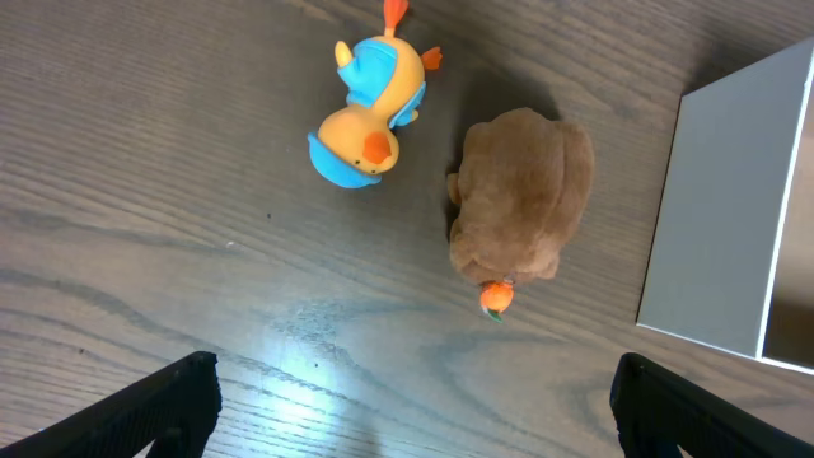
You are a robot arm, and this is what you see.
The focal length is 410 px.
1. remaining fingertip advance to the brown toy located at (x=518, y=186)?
143 mm
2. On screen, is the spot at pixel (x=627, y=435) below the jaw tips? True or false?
True
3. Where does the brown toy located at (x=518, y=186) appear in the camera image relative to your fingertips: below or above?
Above
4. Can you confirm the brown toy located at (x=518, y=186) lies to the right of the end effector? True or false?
True
